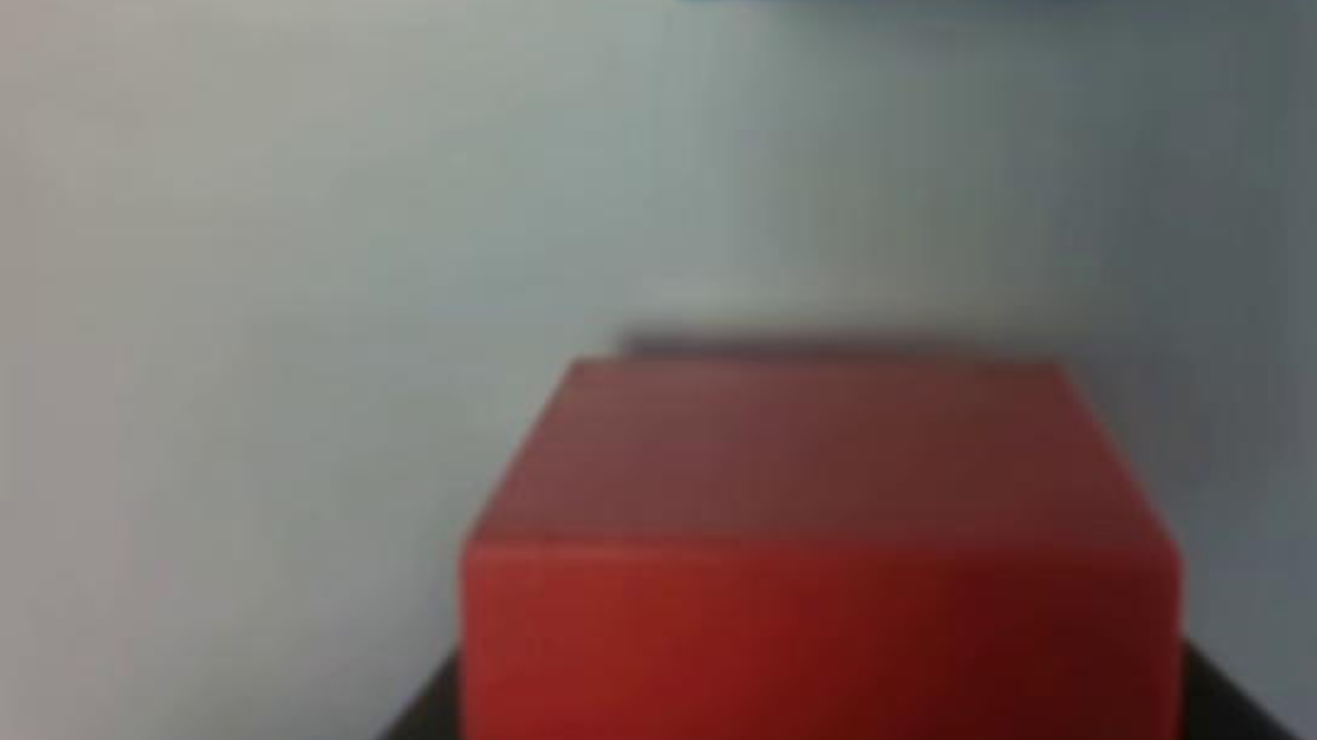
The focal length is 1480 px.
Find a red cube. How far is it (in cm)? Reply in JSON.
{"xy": [819, 623], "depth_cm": 8.6}
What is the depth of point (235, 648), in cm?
12.0
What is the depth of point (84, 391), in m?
0.12
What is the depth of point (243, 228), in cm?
11.2
